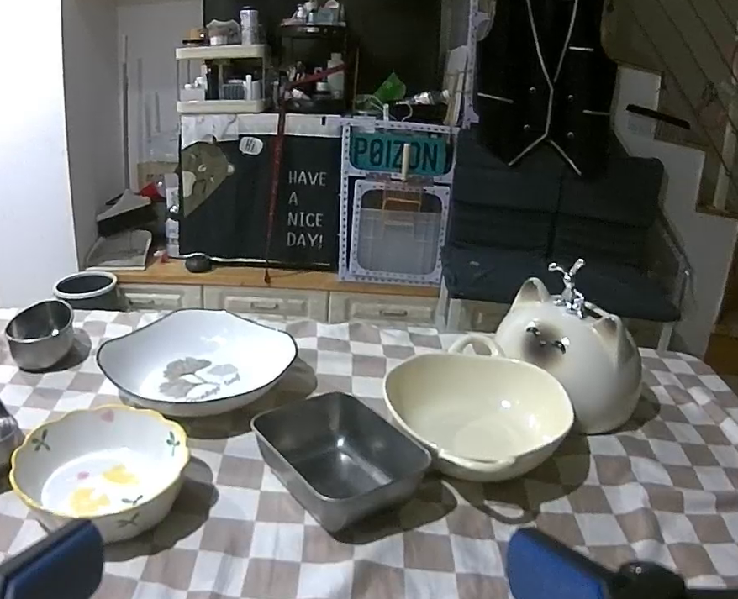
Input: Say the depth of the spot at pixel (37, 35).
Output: 1.95 m
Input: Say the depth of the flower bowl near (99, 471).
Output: 0.48 m
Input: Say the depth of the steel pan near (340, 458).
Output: 0.53 m
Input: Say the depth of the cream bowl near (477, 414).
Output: 0.61 m
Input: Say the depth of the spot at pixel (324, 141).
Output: 2.19 m
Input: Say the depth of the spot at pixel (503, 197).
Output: 2.10 m
